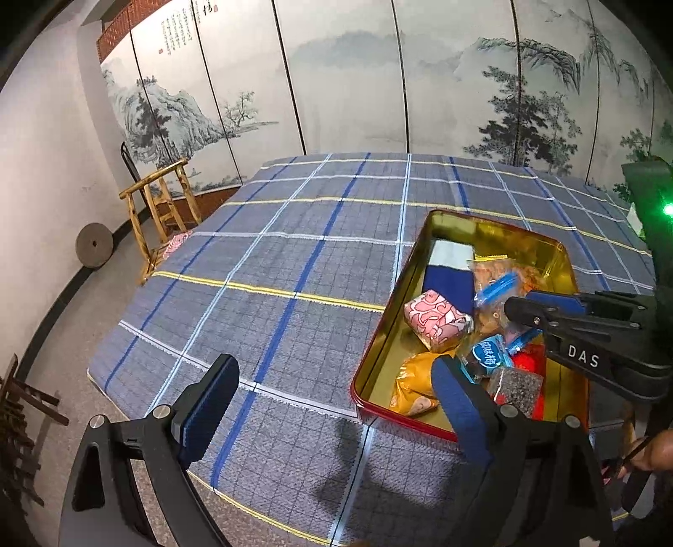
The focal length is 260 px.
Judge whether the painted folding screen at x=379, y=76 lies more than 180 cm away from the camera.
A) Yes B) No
B)
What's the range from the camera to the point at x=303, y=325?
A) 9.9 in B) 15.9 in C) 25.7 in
A)
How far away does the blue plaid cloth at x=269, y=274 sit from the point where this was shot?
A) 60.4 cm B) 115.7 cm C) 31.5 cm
C)
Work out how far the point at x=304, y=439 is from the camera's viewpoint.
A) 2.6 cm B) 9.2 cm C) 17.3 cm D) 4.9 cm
C)
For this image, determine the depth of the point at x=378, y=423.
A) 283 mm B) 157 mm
B)
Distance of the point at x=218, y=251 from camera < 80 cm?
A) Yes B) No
A)
